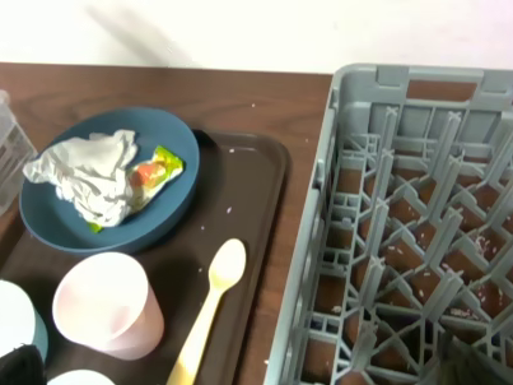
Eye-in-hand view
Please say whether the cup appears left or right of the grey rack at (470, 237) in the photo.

left

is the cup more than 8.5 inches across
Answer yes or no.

no

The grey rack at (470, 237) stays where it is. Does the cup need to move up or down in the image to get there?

up

